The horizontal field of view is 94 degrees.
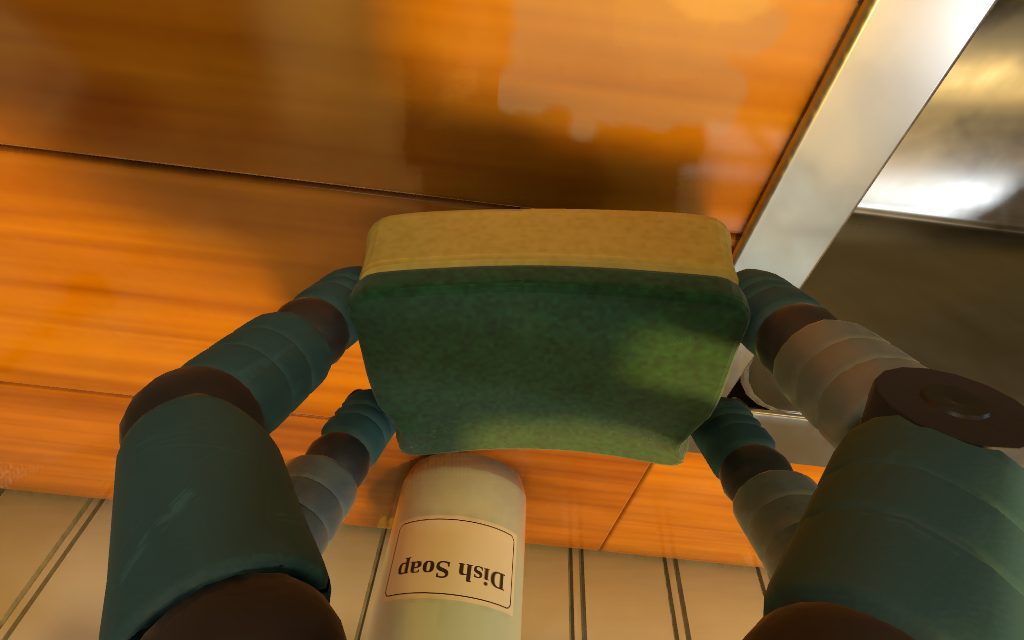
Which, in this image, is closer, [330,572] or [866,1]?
[866,1]

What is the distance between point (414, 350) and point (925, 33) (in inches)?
5.31

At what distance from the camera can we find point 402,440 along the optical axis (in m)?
0.13

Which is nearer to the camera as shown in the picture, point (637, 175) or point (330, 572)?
point (637, 175)

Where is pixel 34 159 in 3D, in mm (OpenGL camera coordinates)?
(-147, 49, -147)

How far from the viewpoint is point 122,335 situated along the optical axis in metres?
0.20

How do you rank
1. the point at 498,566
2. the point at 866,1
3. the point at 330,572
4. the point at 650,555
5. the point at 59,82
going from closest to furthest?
the point at 866,1 → the point at 59,82 → the point at 498,566 → the point at 330,572 → the point at 650,555

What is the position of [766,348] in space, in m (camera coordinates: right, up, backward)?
(0.050, -0.006, -0.094)

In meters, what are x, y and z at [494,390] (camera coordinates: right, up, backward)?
(-0.004, -0.018, -0.123)

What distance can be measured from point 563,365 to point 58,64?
0.15 metres

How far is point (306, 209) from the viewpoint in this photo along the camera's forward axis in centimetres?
15.3

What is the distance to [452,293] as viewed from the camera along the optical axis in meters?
0.10

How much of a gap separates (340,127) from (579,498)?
0.23m

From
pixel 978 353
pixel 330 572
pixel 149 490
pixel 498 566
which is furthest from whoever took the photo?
pixel 330 572

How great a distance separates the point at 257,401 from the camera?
79 millimetres

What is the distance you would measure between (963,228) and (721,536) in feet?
0.92

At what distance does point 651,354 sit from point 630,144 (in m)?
0.06

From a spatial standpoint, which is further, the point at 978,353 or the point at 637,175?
the point at 978,353

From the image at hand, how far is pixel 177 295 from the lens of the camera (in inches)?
7.23

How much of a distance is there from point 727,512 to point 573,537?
98mm

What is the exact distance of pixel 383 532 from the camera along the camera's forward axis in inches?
12.87

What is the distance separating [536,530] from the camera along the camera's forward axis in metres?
0.31

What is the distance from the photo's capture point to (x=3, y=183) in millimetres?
153
